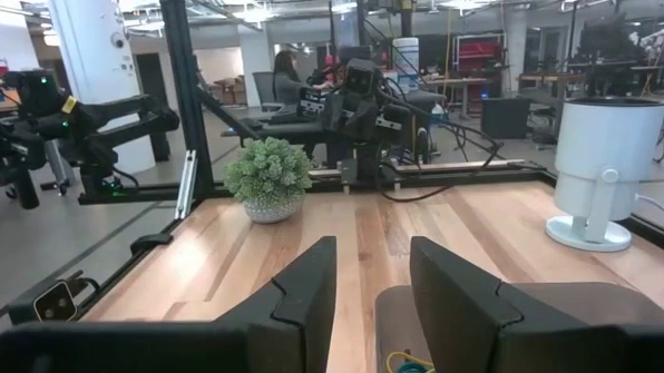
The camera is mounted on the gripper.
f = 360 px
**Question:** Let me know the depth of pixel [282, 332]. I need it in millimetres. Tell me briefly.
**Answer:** From where the picture was taken, pixel [282, 332] is about 48 millimetres away.

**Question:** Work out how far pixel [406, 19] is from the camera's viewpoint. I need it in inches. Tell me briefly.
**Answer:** Relative to the camera, pixel [406, 19] sits at a depth of 60.2 inches.

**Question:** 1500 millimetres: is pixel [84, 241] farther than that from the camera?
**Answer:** yep

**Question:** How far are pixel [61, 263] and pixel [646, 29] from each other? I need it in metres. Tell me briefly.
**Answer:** Pixel [646, 29] lies at a distance from pixel [61, 263] of about 5.216 metres.

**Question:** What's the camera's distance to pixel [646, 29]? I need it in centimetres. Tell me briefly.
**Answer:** From where the picture was taken, pixel [646, 29] is about 333.9 centimetres away.

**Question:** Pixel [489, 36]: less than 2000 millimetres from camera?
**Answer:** nope

